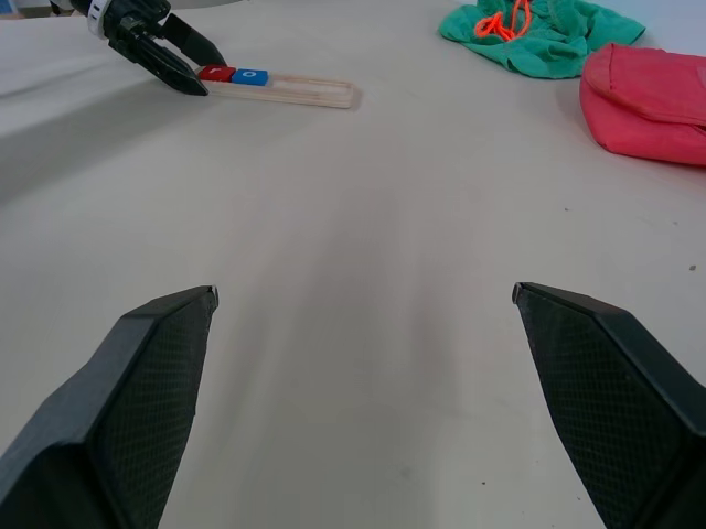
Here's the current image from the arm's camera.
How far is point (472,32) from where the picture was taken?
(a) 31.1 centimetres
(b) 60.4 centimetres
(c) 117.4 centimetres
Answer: (b)
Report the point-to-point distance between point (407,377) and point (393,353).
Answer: 1.5 centimetres
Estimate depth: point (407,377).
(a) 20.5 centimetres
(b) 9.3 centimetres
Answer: (a)
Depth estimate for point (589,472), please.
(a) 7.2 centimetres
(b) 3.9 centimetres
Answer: (a)
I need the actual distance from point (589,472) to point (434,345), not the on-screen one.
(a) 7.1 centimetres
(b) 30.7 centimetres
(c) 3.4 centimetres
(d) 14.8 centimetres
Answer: (d)
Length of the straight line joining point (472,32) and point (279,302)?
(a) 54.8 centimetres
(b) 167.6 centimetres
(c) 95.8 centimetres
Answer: (a)
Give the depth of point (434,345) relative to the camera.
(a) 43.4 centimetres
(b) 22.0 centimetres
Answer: (b)
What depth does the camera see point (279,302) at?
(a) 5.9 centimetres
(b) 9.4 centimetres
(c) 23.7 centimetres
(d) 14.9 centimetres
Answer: (c)
